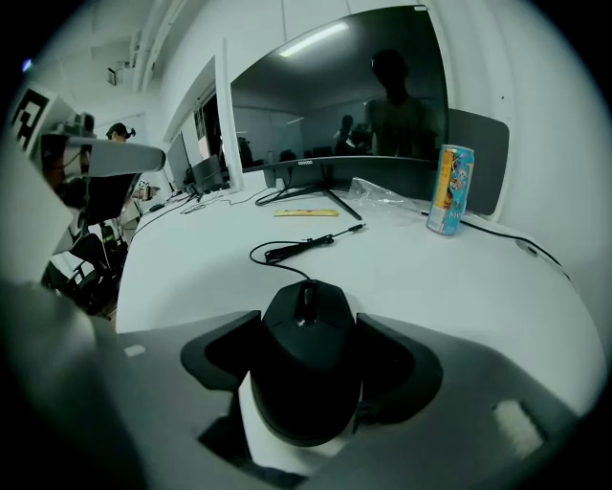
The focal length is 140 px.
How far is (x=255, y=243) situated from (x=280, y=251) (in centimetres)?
6.3

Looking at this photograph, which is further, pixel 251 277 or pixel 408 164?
pixel 408 164

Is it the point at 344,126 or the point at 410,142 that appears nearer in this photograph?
the point at 410,142

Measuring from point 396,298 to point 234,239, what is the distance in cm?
26.5

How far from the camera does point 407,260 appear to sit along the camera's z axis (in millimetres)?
160

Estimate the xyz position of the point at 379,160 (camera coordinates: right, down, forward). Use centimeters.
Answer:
(14.2, -16.4, 24.9)

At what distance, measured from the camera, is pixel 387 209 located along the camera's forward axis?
0.974ft

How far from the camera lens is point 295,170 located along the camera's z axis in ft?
1.521

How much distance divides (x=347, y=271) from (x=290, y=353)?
0.107 metres

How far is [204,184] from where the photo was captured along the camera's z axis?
2.858 feet

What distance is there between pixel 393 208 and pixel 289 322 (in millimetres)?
321

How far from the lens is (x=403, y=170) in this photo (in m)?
0.304

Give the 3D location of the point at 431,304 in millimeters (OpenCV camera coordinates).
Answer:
(116, 58, 105)

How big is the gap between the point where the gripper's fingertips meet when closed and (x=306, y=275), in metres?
0.057

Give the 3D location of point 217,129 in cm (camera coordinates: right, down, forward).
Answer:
(-100.0, -124.9, 120.2)

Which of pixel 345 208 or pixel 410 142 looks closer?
pixel 410 142

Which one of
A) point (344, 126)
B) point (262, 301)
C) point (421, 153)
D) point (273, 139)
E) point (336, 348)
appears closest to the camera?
point (336, 348)

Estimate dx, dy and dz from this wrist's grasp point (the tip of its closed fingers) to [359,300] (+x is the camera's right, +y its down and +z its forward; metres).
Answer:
(0.054, 0.000, 0.018)

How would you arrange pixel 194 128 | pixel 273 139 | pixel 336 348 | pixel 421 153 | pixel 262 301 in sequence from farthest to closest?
pixel 194 128 > pixel 273 139 > pixel 421 153 > pixel 262 301 > pixel 336 348

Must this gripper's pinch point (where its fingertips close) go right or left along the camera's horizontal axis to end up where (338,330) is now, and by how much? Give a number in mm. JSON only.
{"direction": "right", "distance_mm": 28}

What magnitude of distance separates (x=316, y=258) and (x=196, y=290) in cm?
15.9

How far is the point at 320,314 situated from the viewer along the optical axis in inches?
3.73

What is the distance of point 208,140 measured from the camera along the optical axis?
121.4cm

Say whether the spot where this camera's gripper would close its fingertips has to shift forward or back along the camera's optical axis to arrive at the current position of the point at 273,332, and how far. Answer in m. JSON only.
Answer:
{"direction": "back", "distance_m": 0.022}

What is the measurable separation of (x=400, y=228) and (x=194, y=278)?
1.101 feet

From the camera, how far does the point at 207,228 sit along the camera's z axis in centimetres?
33.0

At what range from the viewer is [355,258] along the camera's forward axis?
0.576 ft
